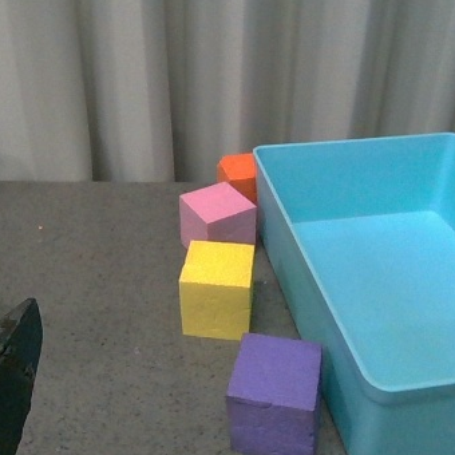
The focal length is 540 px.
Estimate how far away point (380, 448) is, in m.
0.336
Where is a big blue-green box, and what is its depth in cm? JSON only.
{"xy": [394, 234], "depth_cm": 60.2}
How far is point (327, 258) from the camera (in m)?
0.563
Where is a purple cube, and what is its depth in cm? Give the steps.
Location: (275, 387)
Opposite edges: (226, 394), (321, 404)
Span in the image = sqrt((321 - 226)**2 + (404 - 394)**2) = 96 px
Physical span ~ 6.1 cm
Depth = focal length * physical span / span in the image = 540 * 6.1 / 96 = 34.3 cm
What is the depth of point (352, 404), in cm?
34.1
